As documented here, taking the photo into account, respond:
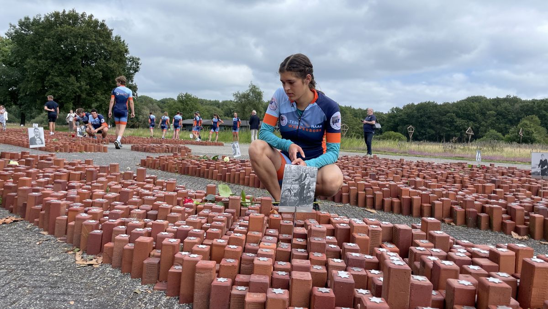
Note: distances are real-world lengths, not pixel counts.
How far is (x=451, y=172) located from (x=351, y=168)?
2.00 m

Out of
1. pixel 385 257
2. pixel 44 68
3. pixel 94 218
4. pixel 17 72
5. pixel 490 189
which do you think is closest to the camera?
pixel 385 257

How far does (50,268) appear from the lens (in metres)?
2.38

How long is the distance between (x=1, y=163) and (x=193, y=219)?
3.52 metres

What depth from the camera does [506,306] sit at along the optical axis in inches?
65.7

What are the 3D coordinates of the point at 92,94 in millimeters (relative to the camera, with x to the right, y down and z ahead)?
(-19270, -6415, 38875)

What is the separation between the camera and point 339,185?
3.65 metres

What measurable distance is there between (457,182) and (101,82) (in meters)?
40.3

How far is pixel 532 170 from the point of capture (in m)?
5.41

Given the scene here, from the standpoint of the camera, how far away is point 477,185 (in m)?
5.46

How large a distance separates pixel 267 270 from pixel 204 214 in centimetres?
120

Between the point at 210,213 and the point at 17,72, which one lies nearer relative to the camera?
the point at 210,213

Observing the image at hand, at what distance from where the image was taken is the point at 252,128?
1923cm

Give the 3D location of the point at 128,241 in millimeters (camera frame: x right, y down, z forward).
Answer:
(-995, 596, 2498)

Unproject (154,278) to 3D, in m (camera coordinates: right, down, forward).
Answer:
(-0.73, 0.75, 2.23)

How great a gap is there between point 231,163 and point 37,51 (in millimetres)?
42635

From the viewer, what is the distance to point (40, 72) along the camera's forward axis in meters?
38.0

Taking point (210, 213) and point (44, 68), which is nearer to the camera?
point (210, 213)

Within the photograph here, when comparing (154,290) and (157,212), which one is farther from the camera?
(157,212)

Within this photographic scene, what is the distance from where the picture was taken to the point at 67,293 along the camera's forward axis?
2.07 metres

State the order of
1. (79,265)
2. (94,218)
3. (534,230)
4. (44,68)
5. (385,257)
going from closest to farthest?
(385,257) < (79,265) < (94,218) < (534,230) < (44,68)

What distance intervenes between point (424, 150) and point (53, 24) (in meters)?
40.8

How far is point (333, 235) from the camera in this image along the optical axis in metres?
2.77
